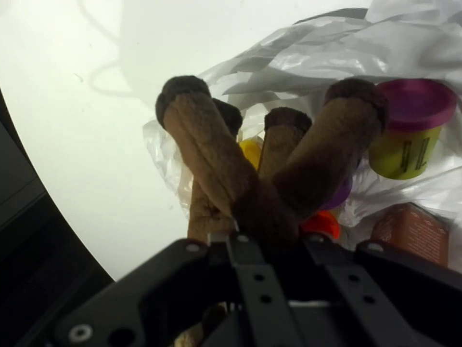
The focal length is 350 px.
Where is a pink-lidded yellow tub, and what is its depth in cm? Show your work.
Pixel: (407, 140)
Opposite edges: (406, 179), (418, 78)
Apparent size = √((418 − 406)² + (179 − 78)²) = 102 px
True size ≈ 6.9 cm
Distance = focal length × true size / apparent size = 350 × 6.9 / 102 = 23.7 cm
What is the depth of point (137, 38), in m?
0.34
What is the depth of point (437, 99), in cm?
20.9
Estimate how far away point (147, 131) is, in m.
0.35
